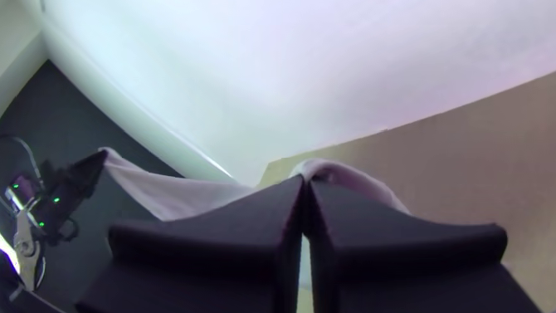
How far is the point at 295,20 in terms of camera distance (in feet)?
1.533

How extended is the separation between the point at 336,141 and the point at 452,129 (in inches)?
13.22

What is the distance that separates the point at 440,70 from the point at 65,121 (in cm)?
192.3

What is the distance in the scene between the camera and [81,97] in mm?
1495

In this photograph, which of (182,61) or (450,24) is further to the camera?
(182,61)

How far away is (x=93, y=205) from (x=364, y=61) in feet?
5.375

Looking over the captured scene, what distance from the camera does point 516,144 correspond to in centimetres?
29.8

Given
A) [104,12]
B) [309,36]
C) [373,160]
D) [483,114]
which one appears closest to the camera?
[483,114]

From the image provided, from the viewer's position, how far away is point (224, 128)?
939mm

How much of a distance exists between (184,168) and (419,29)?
58.19 inches

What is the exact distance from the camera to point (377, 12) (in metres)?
0.387

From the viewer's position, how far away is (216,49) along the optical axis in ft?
2.051

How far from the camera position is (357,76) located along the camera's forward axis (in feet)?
1.695

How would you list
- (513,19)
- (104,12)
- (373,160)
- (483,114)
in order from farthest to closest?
(104,12) > (373,160) > (483,114) > (513,19)

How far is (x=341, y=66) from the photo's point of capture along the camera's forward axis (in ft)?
1.685

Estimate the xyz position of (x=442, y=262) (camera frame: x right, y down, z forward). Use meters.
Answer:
(0.026, 0.018, 0.039)

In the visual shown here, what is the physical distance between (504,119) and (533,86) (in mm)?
78

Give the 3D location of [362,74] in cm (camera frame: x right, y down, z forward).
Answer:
(15.9, -15.3, 50.7)

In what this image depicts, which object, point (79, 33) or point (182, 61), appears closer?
point (182, 61)

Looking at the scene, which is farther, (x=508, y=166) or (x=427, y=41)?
(x=427, y=41)

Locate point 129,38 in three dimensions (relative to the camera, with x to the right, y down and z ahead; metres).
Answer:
(-0.472, -0.342, 0.747)

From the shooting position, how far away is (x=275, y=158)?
956 mm

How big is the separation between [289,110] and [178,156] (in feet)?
3.146
